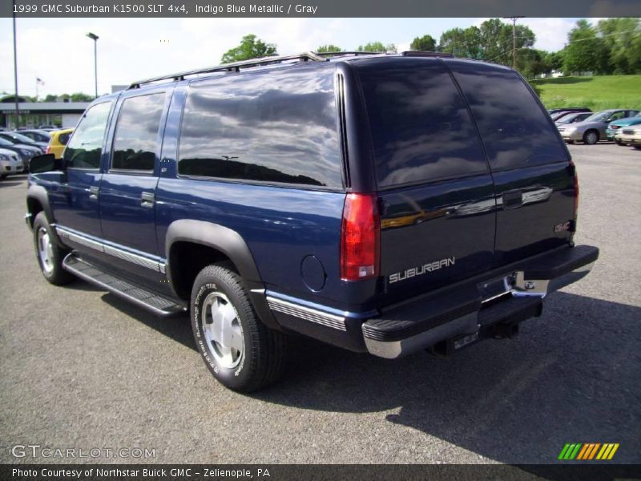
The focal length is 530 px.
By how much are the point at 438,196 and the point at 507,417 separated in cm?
139

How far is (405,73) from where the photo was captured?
3100mm

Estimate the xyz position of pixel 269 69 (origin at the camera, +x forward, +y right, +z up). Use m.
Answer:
(3.36, -0.32, 1.09)

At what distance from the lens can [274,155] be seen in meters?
3.16

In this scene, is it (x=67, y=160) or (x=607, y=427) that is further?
(x=67, y=160)

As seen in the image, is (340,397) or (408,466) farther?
(340,397)

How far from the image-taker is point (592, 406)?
3225mm

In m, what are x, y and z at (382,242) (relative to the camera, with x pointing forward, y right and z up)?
(2.70, 0.32, -0.01)

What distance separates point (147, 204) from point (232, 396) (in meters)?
1.57

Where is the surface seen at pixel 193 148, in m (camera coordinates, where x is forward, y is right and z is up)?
(3.73, -0.90, 0.65)

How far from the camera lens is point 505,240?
338 cm

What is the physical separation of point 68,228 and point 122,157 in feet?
4.52

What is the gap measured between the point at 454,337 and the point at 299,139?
4.69 feet

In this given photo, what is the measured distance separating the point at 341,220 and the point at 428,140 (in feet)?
2.52

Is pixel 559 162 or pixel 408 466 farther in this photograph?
pixel 559 162

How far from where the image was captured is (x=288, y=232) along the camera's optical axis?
2.94 meters

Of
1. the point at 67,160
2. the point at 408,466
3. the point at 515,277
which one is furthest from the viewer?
the point at 67,160

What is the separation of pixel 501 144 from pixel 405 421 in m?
1.85

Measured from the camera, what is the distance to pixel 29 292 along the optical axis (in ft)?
19.3

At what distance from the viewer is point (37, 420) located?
10.9 feet

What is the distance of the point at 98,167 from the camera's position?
4.80 metres

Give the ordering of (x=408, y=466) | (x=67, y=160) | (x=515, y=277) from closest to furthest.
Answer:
(x=408, y=466)
(x=515, y=277)
(x=67, y=160)

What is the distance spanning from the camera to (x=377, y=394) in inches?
139
